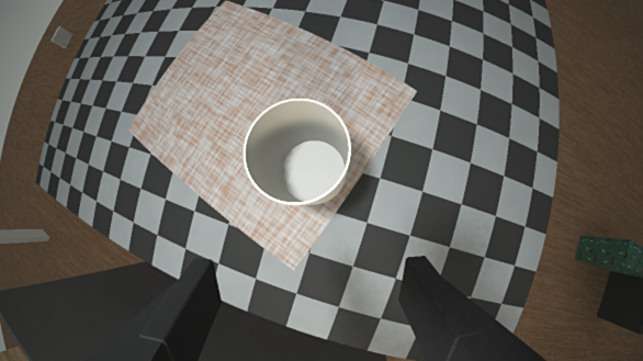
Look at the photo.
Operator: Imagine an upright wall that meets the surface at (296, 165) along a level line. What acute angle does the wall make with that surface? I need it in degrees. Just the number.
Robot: 90
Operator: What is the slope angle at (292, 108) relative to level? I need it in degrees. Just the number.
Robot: 89
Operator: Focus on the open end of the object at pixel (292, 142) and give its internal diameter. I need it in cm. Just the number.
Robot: 8.5
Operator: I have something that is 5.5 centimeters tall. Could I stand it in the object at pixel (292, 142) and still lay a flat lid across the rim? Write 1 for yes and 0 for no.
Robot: 1
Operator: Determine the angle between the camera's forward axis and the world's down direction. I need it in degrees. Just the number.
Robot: 8
